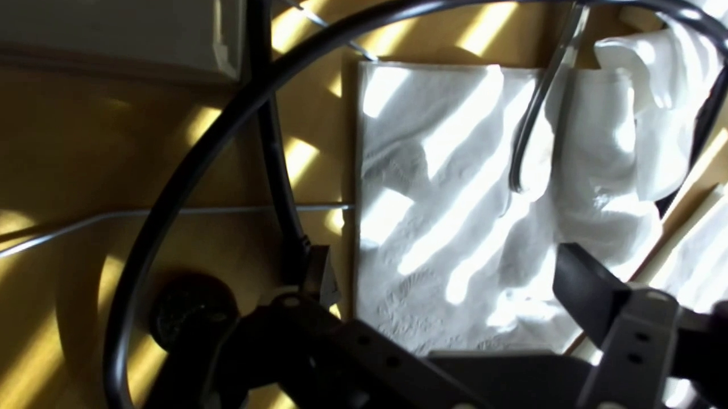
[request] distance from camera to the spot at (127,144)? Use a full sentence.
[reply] The camera is separated from the spot at (127,144) by 14.1 cm.
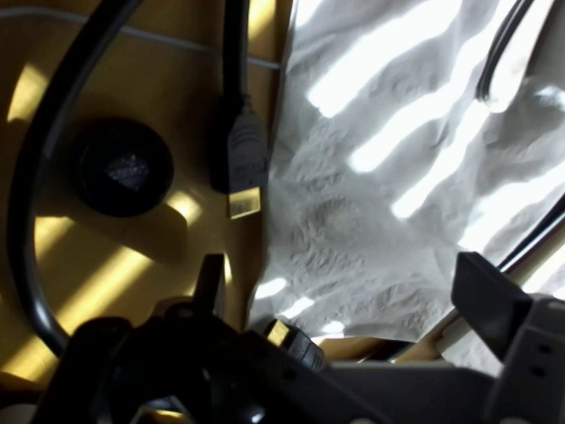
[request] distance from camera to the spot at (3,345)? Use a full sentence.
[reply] The camera is separated from the spot at (3,345) by 14.6 cm.
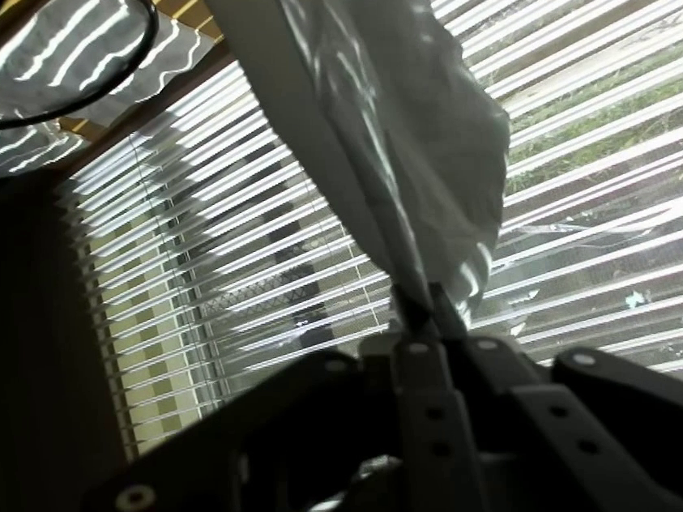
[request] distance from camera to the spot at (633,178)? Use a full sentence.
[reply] The camera is separated from the spot at (633,178) by 44.3 cm.
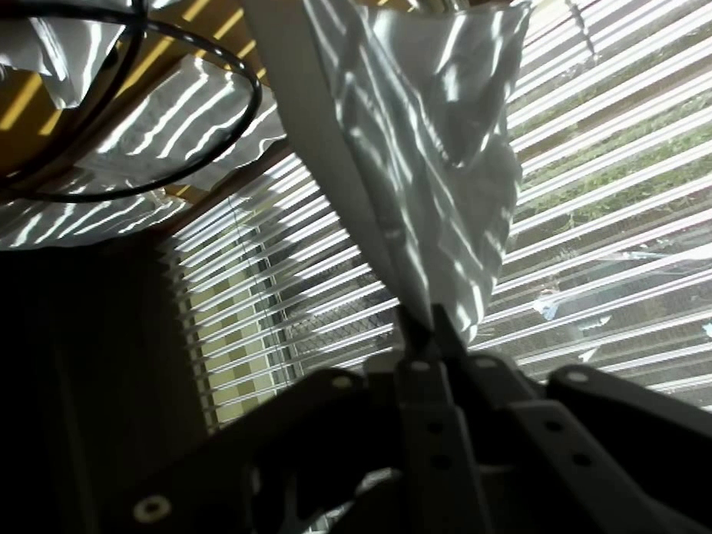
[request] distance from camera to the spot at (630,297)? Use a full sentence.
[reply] The camera is separated from the spot at (630,297) by 44.6 cm.
